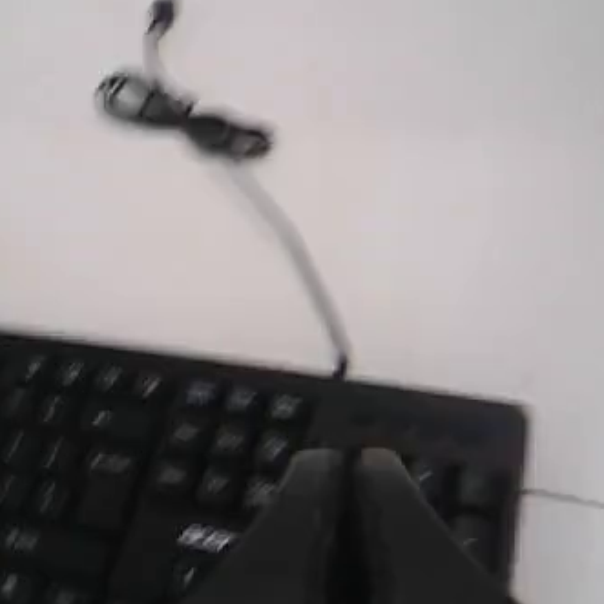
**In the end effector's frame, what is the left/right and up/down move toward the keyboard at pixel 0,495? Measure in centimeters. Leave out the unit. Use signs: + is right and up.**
(-13.4, -12.6)

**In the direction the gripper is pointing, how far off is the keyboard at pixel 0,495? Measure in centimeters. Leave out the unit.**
22.1

